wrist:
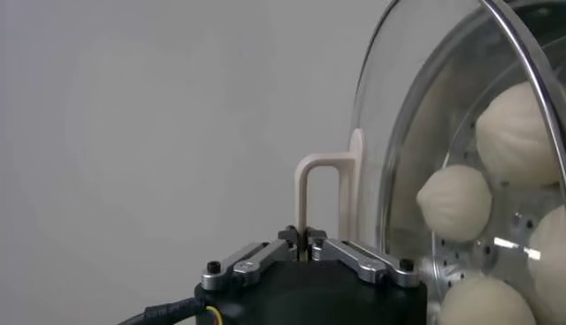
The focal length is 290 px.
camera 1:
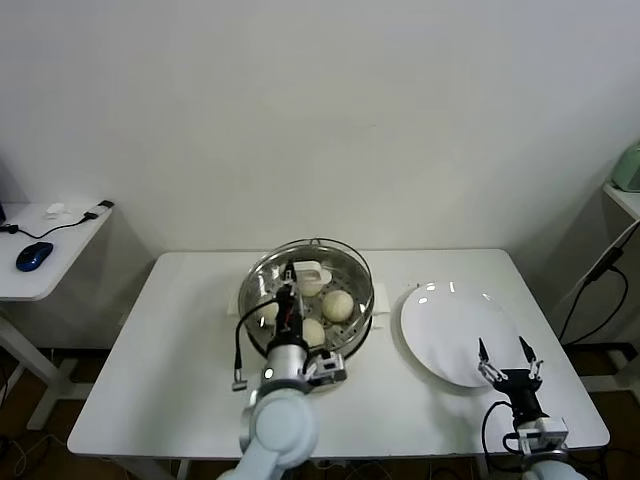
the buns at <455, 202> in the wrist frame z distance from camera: 27 cm
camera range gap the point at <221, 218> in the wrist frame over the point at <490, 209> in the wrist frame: 32 cm
